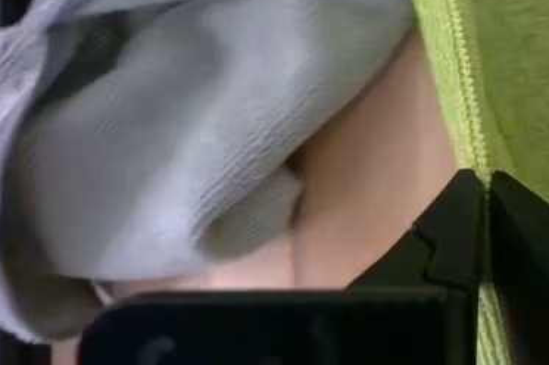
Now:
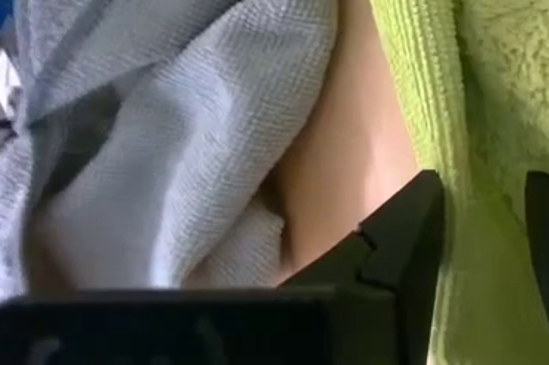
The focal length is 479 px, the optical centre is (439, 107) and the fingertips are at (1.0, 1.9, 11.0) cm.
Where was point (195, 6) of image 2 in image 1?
out of view
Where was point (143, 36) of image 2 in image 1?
out of view
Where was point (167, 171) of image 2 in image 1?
[189, 111]
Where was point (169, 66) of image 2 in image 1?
[227, 5]
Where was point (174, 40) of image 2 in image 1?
out of view
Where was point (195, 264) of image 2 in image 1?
[218, 214]
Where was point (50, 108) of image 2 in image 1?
[82, 13]
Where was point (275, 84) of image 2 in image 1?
[351, 54]
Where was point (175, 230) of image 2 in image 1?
[206, 177]
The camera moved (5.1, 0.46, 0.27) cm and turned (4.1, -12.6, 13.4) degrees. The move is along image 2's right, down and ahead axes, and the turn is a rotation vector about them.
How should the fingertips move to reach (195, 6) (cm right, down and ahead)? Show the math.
Same point in image 1: out of view, so can't triangulate
Depth ≈ 14.3 cm
Right of the camera = (x - centre x) · depth / focal length = (195 - 439) · 14.3 / 479 = -7.3 cm
Down from the camera = (y - centre y) · depth / focal length = (6 - 107) · 14.3 / 479 = -3.0 cm
Offset = (right, down, depth) - fingertips = (-7.3, -3.0, 14.3) - (1.0, 1.9, 11.0) = (-8.3, -4.9, 3.3) cm
Would closing now pinch that exact spot? no
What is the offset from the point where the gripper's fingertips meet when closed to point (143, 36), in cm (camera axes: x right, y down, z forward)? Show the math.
Same point in image 1: out of view, so can't triangulate
Depth ≈ 14.2 cm
Right of the camera ≈ -8.9 cm
Down from the camera ≈ -2.2 cm
Offset = (right, down, depth) - fingertips = (-8.9, -2.2, 14.2) - (1.0, 1.9, 11.0) = (-9.9, -4.1, 3.2) cm
Would closing now pinch that exact spot? no
